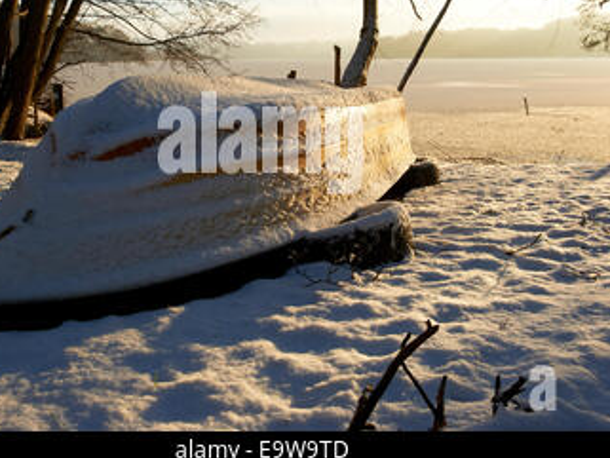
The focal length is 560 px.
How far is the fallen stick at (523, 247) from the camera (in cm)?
448.4
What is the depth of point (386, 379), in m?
1.328
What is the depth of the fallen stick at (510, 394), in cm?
197.5
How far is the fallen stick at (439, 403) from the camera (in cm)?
141.2
